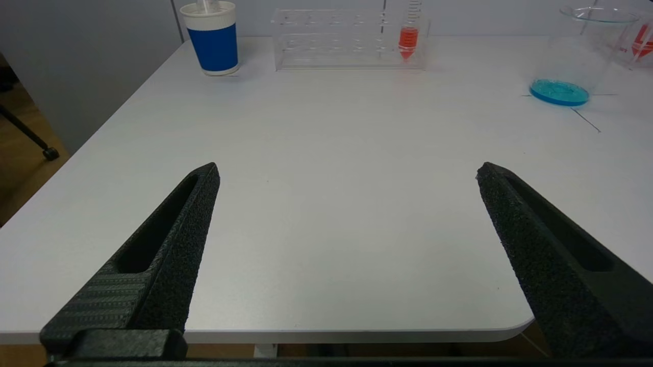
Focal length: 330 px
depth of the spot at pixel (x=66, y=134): 90 cm
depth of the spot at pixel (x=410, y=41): 51 cm
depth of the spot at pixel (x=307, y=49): 53 cm
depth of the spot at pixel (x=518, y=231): 9 cm
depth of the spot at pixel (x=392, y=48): 53 cm
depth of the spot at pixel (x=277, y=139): 38 cm
